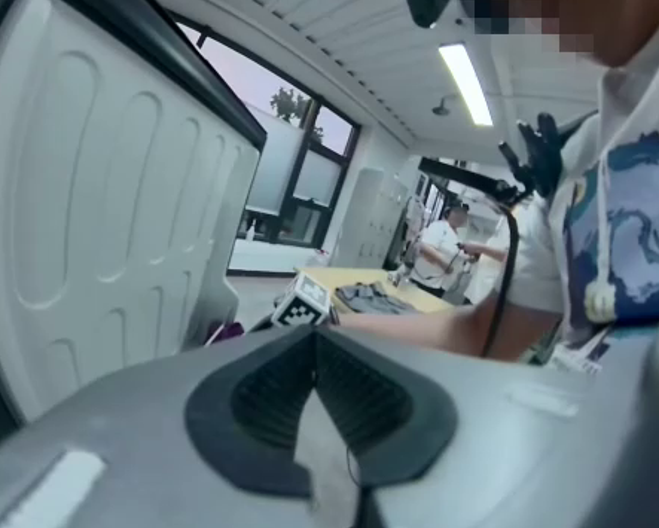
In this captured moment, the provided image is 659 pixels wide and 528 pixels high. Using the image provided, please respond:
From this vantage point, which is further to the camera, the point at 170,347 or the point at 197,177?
the point at 170,347

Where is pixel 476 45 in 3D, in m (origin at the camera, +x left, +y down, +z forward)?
(-1.206, -1.579, 1.067)

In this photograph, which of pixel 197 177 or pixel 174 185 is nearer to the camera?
pixel 174 185

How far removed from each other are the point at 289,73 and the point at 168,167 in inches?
107.41

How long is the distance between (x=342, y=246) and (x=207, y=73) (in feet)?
9.619

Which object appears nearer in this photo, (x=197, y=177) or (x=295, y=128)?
(x=197, y=177)

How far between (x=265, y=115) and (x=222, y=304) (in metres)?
2.406

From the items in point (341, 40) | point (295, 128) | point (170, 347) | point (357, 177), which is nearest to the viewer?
point (170, 347)

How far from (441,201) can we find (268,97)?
3900 mm

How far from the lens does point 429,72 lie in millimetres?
1629

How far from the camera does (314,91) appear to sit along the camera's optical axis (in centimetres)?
224.1

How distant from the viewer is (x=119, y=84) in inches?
2.53

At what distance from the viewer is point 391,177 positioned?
2.800 metres

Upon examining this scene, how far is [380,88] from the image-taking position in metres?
2.204

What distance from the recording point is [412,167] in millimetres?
3684

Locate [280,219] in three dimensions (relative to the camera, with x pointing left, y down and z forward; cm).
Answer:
(60.8, -54.7, 269.8)

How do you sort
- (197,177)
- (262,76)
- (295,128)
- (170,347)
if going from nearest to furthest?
(197,177)
(170,347)
(262,76)
(295,128)

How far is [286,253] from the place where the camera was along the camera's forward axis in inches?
112.05

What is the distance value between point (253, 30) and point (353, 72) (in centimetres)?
122.5

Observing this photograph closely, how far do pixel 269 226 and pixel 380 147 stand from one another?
1972 mm

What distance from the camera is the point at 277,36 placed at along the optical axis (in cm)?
138.0

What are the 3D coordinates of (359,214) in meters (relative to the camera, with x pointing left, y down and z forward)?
(-0.396, -0.634, 2.887)

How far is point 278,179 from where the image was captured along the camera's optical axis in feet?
8.098
